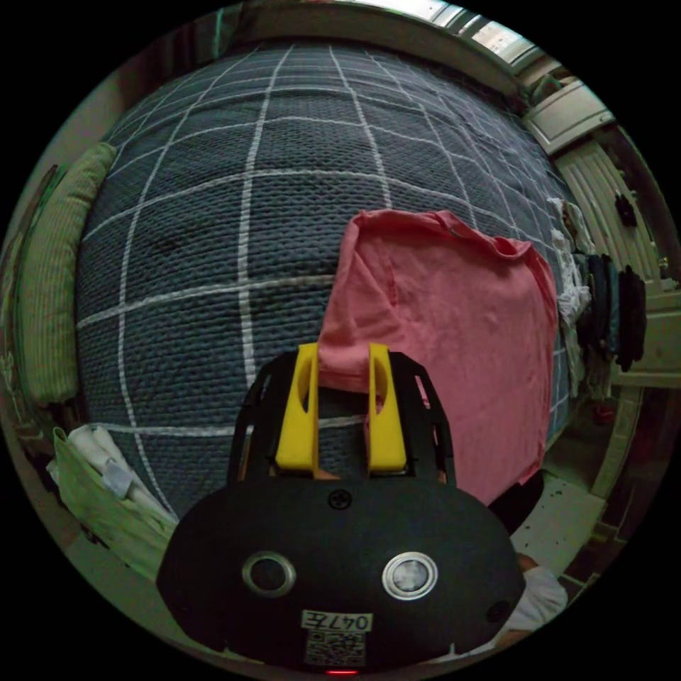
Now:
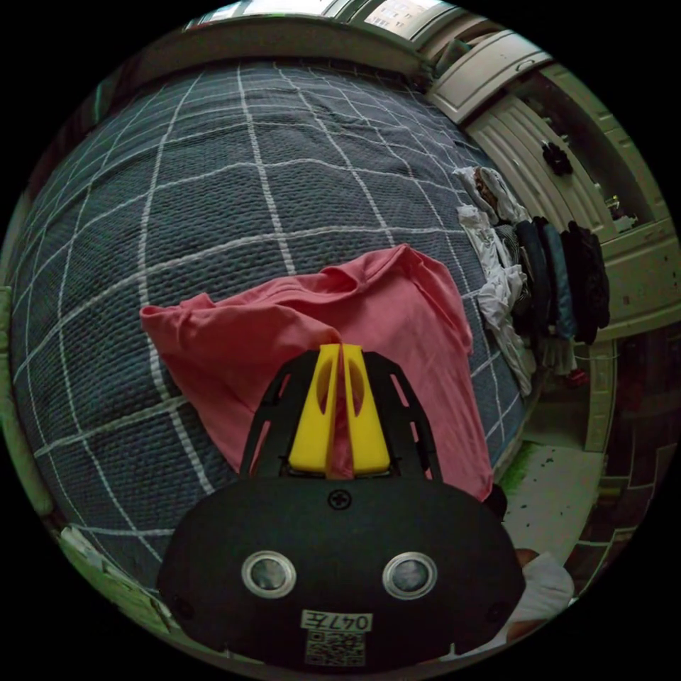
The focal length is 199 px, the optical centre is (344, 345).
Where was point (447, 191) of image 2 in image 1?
[544, 214]
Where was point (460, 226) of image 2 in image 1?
[551, 244]
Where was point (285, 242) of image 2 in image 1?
[472, 211]
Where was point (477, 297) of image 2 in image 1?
[558, 300]
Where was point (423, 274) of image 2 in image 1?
[537, 266]
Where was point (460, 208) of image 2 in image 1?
[552, 231]
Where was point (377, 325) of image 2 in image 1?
[517, 286]
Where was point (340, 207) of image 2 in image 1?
[493, 203]
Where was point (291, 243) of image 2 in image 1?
[474, 213]
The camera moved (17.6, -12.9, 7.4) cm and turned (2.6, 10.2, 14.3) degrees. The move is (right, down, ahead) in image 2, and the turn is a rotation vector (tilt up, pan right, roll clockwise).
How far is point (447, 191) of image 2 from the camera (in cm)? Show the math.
In image 1: (544, 214)
Lens distortion: too large to triangulate
Depth ~ 39.1 cm
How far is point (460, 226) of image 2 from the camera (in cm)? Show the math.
In image 1: (551, 244)
Lens distortion: too large to triangulate
Depth ~ 37.8 cm
